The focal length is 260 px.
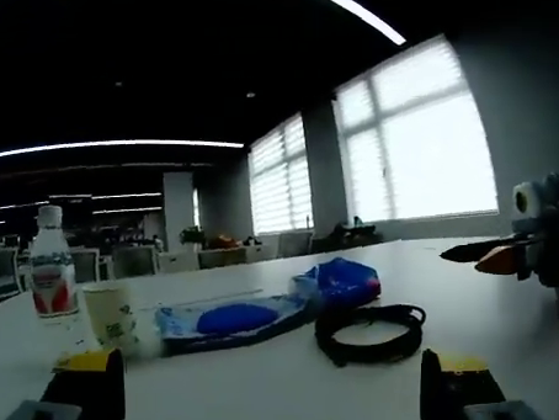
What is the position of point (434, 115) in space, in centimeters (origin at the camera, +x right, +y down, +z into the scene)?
(149.0, -95.3, 209.9)

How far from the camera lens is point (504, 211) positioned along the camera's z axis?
1.546 m

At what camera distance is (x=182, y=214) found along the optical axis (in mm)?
5631

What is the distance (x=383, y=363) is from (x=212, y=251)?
3402 millimetres

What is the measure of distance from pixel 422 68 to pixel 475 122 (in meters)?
0.827

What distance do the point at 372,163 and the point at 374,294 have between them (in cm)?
267.0

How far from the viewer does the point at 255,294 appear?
0.540m

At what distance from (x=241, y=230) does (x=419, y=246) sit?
16.024 ft

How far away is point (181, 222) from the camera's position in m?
5.587

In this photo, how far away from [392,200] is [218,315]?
262.2 cm

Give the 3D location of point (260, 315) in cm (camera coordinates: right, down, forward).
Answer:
(-2.7, 14.5, 33.8)

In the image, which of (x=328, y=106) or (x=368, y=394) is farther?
(x=328, y=106)

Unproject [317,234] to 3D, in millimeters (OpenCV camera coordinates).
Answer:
(527, 344, 3637)

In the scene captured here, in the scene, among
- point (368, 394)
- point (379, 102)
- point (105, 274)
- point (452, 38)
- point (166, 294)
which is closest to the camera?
point (368, 394)

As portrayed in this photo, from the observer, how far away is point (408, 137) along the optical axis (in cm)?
239.8

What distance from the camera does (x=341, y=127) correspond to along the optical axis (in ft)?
10.581

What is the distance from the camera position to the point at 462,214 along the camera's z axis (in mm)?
1897

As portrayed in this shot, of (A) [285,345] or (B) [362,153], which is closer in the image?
(A) [285,345]

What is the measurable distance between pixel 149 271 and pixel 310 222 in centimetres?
233.0

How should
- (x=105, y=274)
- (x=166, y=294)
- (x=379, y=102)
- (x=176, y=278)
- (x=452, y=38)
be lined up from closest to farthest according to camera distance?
1. (x=166, y=294)
2. (x=176, y=278)
3. (x=452, y=38)
4. (x=105, y=274)
5. (x=379, y=102)

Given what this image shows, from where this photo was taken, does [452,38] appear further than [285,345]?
Yes

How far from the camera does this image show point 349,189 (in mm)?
3131

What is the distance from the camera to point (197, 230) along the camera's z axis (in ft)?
12.352
